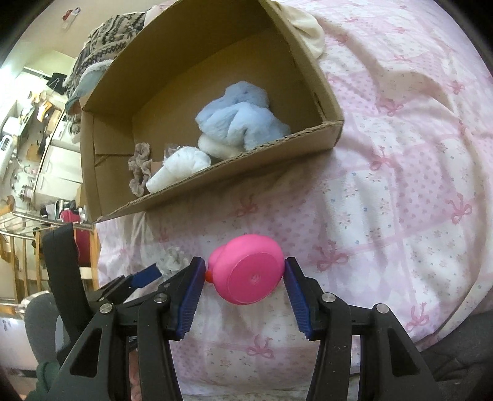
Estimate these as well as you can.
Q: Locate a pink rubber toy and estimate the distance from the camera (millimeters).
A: (246, 271), 103 millimetres
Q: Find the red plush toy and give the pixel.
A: I can't tell, because I don't see any red plush toy.
